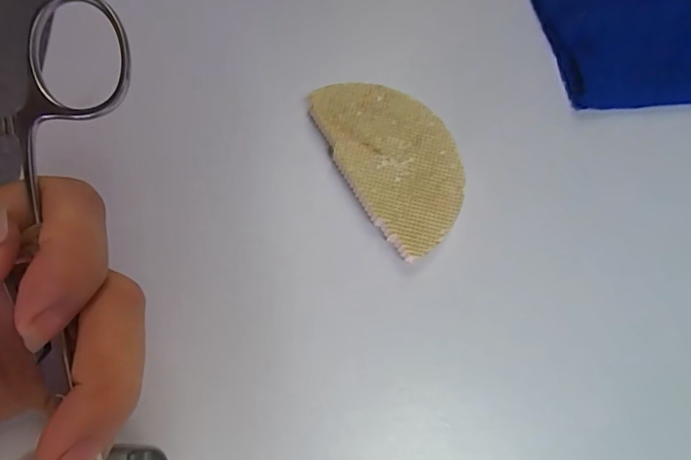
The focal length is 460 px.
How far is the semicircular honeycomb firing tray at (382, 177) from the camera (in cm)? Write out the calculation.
Edges: (326, 85), (431, 251)
True size ≈ 7.6 cm
Size in pixels = √((431 - 326)² + (251 - 85)²) = 196 px
Depth = focal length · true size / size in pixels = 460 · 7.6 / 196 = 17.8 cm
